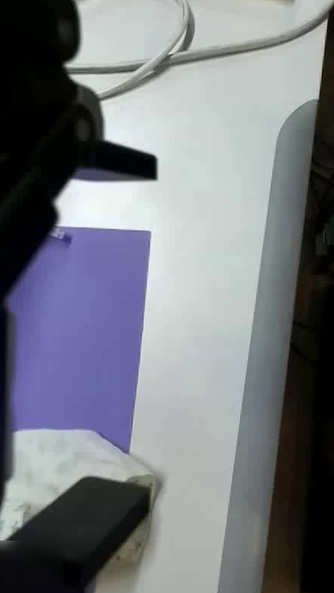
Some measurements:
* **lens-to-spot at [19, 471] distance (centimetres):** 47.9
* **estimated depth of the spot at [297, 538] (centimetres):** 108.6
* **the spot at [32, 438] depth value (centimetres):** 49.4
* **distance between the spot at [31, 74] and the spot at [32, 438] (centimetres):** 42.8
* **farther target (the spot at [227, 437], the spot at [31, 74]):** spot at [227, 437]
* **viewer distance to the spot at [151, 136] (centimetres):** 54.0
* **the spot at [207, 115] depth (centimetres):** 53.4
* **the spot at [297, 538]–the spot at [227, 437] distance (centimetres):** 70.2
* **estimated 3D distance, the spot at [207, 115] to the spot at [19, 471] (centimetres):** 36.0
